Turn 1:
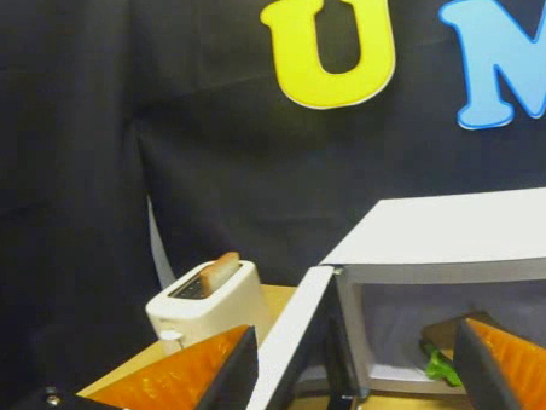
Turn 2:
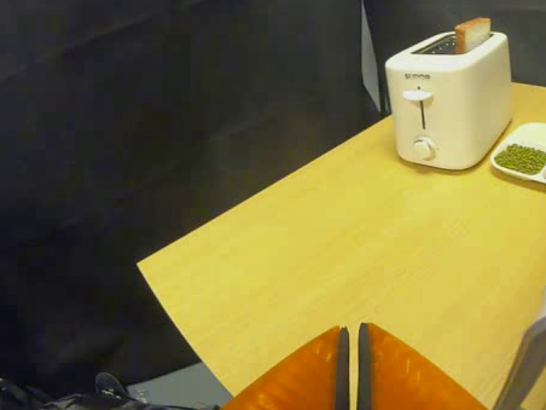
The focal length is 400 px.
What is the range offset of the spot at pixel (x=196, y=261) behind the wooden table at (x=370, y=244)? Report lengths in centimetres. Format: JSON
{"estimate_cm": 7.1}
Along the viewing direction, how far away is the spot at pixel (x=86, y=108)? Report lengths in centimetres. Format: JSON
{"estimate_cm": 68.4}
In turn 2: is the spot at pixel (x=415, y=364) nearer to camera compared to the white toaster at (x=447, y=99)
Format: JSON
{"estimate": true}
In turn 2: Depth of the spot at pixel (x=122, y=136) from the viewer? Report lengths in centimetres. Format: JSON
{"estimate_cm": 73.9}
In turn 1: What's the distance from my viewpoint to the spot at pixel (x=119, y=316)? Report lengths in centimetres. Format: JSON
{"estimate_cm": 97.7}
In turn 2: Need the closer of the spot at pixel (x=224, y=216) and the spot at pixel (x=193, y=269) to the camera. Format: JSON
{"estimate": "spot at pixel (x=193, y=269)"}
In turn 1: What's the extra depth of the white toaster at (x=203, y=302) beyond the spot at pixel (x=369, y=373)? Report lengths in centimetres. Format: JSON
{"estimate_cm": 10.9}
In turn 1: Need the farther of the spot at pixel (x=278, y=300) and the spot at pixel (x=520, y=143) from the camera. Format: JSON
{"estimate": "spot at pixel (x=278, y=300)"}
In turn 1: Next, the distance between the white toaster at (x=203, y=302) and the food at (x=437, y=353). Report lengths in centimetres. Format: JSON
{"estimate_cm": 32.4}
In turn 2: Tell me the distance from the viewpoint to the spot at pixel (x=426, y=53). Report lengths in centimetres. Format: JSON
{"estimate_cm": 45.0}
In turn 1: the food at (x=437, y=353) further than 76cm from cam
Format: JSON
{"estimate": false}
